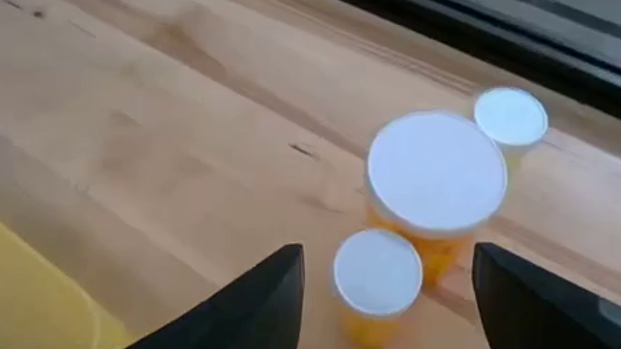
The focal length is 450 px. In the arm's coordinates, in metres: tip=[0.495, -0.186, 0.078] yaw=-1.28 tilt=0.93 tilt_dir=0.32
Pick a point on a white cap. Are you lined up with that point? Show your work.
White cap: at (378, 267)
Where the gripper would land, going straight down: (393, 291)
Gap right in the image ≈ -0.004 m
Gap up in the image ≈ 0.007 m
Image right, in the arm's axes = (cos(yaw), sin(yaw)) = (cos(-1.28), sin(-1.28)) = (0.287, -0.958)
Image up, in the arm's axes = (-sin(yaw), cos(yaw)) = (0.958, 0.287)
Move = gap right × image right + gap up × image up = -0.004 × (0.287, -0.958) + 0.007 × (0.958, 0.287) = (0.006, 0.006) m
Target = tip + move = (0.495, -0.186) + (0.006, 0.006) = (0.501, -0.180) m
Length of the move = √(0.006² + 0.006²) = 0.008 m
Lined up (within 0.02 m)? 0.008 < 0.02, so yes
